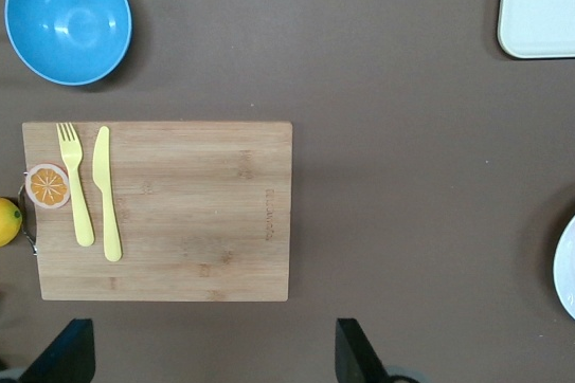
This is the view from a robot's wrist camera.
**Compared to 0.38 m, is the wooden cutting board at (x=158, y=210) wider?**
No.

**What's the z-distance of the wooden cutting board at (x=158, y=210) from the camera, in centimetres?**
51.8 cm.

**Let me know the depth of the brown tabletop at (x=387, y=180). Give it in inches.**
20.6 in.

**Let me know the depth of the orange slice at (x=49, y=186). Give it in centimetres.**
50.8 cm.

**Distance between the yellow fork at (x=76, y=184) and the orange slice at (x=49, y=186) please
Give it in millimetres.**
36 mm.

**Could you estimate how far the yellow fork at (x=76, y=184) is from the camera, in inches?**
19.9 in.

